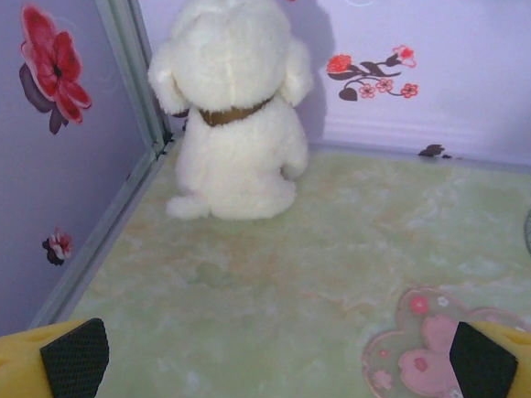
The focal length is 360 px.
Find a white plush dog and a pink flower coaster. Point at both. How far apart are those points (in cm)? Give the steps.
White plush dog: at (232, 103), depth ~ 32.9 cm
Pink flower coaster: at (420, 360), depth ~ 29.5 cm
Offset in the image plane ~ 27.2 cm
Depth offset = 32.9 - 29.5 = 3.4 cm
Total distance = sqrt(offset in the image plane**2 + depth offset**2) = sqrt(27.2**2 + 3.4**2) = 27.4 cm
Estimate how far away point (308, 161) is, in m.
0.47
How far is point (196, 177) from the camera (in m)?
0.36
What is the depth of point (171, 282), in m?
0.35
